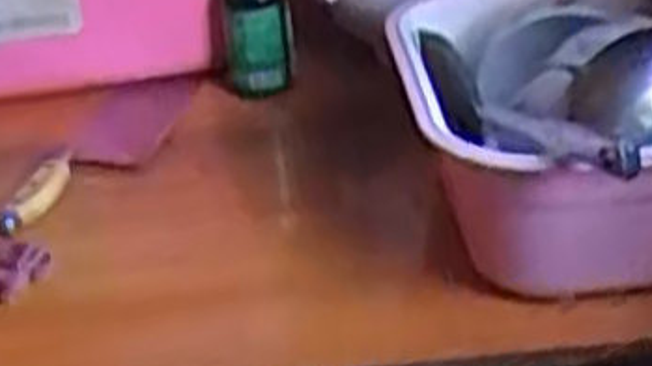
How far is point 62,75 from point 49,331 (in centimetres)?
32.2

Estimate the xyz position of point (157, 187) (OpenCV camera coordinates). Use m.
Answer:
(-0.119, 0.003, 0.955)

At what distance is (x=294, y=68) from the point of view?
1.161m

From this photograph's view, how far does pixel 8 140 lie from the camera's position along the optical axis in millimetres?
1100

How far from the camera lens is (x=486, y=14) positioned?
0.941m

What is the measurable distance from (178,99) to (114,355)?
344mm

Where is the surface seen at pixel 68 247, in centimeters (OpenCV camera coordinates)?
(-17.4, 4.3, 90.1)

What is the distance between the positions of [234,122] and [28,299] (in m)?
0.320

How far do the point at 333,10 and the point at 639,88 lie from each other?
0.417 m

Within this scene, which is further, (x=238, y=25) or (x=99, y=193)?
(x=238, y=25)

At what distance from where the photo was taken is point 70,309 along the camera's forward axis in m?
0.863

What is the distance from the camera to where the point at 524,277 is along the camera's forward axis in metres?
0.815

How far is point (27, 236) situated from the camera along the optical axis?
2.994 ft

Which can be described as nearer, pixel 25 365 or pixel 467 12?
pixel 25 365

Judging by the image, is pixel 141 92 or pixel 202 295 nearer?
pixel 202 295

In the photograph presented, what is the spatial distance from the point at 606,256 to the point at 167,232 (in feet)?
0.936

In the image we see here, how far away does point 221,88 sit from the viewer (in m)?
1.132

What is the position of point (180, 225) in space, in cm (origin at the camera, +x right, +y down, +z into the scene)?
(-9.6, 2.8, 88.8)

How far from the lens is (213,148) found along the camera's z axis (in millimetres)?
1129

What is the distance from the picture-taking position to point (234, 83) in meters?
1.136

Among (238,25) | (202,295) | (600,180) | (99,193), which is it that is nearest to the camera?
(600,180)

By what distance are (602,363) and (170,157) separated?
1.310 feet

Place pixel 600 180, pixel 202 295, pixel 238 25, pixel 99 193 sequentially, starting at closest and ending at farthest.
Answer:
pixel 600 180, pixel 202 295, pixel 99 193, pixel 238 25
